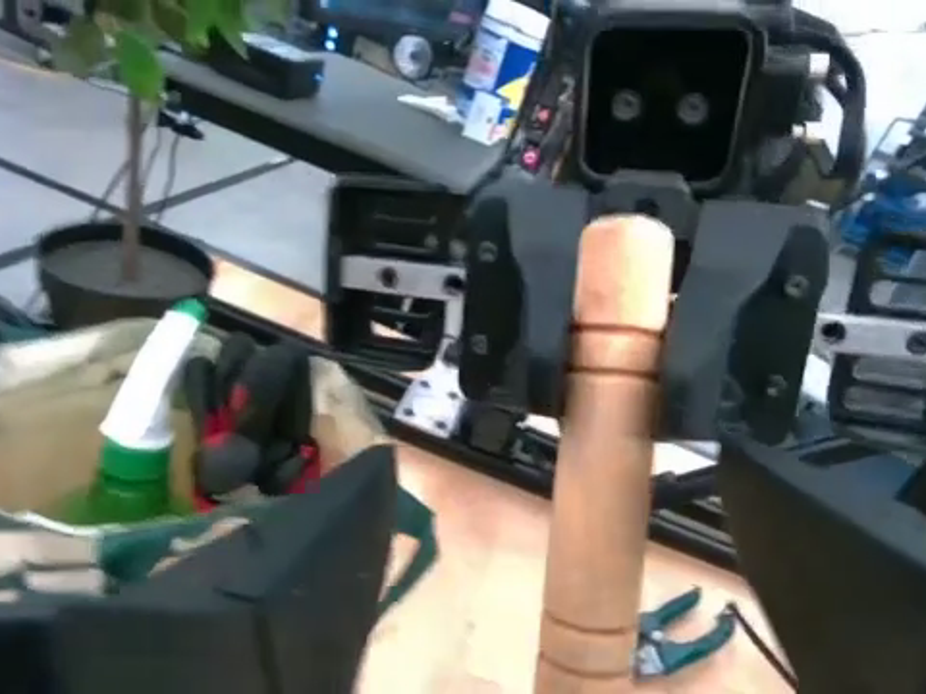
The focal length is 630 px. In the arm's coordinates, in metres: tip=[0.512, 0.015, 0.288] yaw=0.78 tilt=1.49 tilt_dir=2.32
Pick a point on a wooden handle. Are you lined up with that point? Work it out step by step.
Wooden handle: at (599, 517)
Where the gripper would land if lowered vertically: (553, 462)
Gap right in the picture ≈ 0.008 m
Gap up in the picture ≈ -0.012 m
Picture right, in the arm's axes = (cos(yaw), sin(yaw)) = (cos(0.78), sin(0.78)) = (0.711, 0.703)
Picture up, in the arm's axes = (-sin(yaw), cos(yaw)) = (-0.703, 0.711)
Move = gap right × picture right + gap up × picture up = 0.008 × (0.711, 0.703) + (-0.012) × (-0.703, 0.711) = (0.014, -0.003) m
Goal = tip + move = (0.512, 0.015) + (0.014, -0.003) = (0.526, 0.012) m
Distance to move = √(0.014² + (-0.003)²) = 0.014 m
Lined up (within 0.02 m)? 0.014 < 0.02, so yes
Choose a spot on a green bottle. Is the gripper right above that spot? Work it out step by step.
Green bottle: at (128, 498)
Where the gripper would land if lowered vertically: (553, 462)
Gap right in the picture ≈ -0.130 m
Gap up in the picture ≈ 0.147 m (measured in the arm's xy plane; from this camera angle, the point appears below the landing spot)
Picture right, in the arm's axes = (cos(yaw), sin(yaw)) = (cos(0.78), sin(0.78)) = (0.711, 0.703)
Picture up, in the arm's axes = (-sin(yaw), cos(yaw)) = (-0.703, 0.711)
Move = gap right × picture right + gap up × picture up = -0.130 × (0.711, 0.703) + 0.147 × (-0.703, 0.711) = (-0.196, 0.013) m
Goal = tip + move = (0.512, 0.015) + (-0.196, 0.013) = (0.316, 0.028) m
Distance to move = √((-0.196)² + 0.013²) = 0.196 m
Lined up (within 0.02 m)? 0.196 ≥ 0.02, so no
